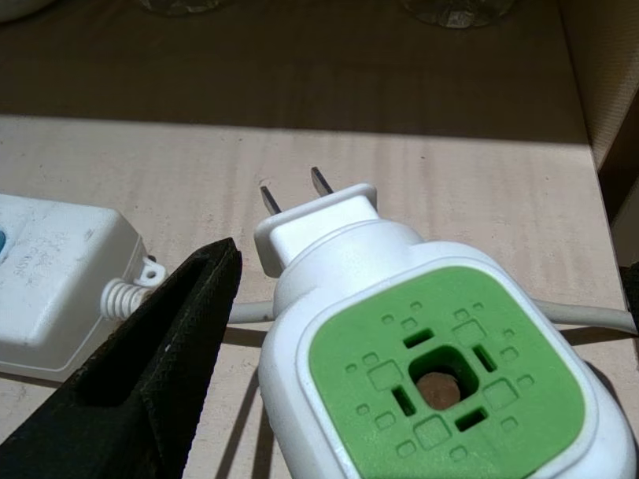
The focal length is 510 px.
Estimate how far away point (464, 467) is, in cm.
6.8
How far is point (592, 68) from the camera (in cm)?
22.9
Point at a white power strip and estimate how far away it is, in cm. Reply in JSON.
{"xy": [22, 274], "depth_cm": 14.9}
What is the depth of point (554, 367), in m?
0.077
